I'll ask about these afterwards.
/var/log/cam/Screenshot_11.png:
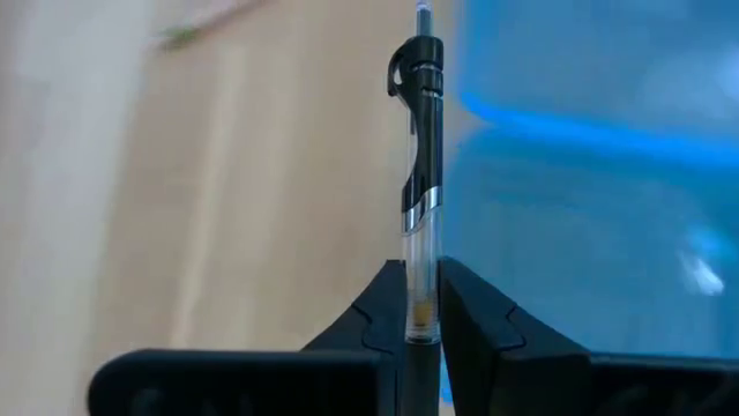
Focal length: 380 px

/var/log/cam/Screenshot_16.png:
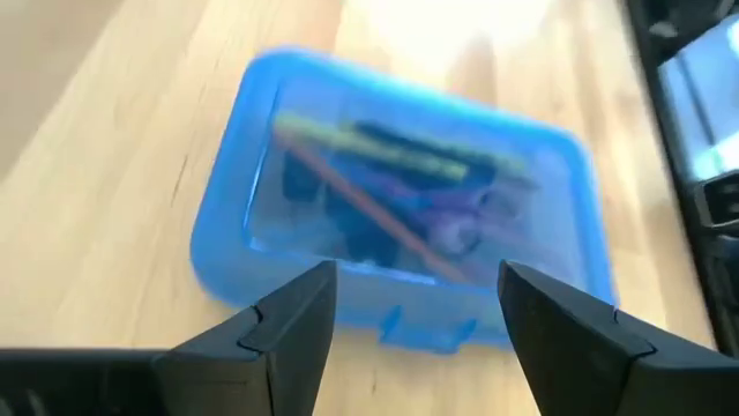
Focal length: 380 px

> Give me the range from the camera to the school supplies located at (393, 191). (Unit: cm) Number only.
23.2
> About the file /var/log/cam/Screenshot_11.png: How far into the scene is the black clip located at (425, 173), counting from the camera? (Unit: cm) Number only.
9.7
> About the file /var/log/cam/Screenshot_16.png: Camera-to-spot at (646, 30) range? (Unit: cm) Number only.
43.3
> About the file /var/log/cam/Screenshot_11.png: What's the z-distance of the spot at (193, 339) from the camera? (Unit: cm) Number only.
20.5
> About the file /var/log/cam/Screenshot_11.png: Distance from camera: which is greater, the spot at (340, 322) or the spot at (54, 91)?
spot at (54, 91)
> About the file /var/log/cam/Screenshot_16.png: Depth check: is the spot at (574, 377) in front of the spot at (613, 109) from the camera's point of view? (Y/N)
Y
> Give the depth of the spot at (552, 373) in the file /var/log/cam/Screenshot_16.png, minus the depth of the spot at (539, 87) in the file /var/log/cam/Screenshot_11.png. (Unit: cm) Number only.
-13.8
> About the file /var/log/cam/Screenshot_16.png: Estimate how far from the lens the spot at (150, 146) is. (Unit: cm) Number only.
20.1
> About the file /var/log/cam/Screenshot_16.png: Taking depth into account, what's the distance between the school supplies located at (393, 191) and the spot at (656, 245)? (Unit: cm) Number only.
23.2
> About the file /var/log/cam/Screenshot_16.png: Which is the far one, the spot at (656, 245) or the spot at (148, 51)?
spot at (656, 245)
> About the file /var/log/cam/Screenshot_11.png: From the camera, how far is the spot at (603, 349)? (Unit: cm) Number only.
21.2
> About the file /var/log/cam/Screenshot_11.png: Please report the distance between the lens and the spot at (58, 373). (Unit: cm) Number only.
20.1
